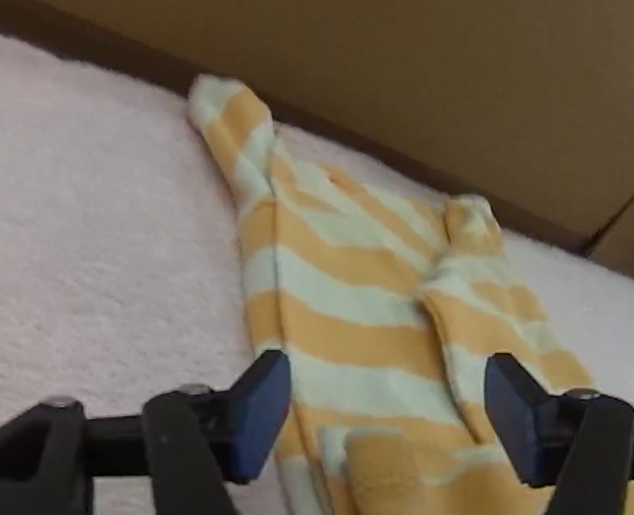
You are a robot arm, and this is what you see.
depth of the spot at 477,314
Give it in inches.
It's roughly 10.8 in from the lens.

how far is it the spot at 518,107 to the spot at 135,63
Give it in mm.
The distance is about 291 mm.

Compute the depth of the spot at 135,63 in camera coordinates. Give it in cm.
Around 37.1 cm.

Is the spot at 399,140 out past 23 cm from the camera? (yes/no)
yes

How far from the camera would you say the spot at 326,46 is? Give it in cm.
39.5 cm or so.

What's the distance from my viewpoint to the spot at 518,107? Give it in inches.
Depth: 18.2 in.

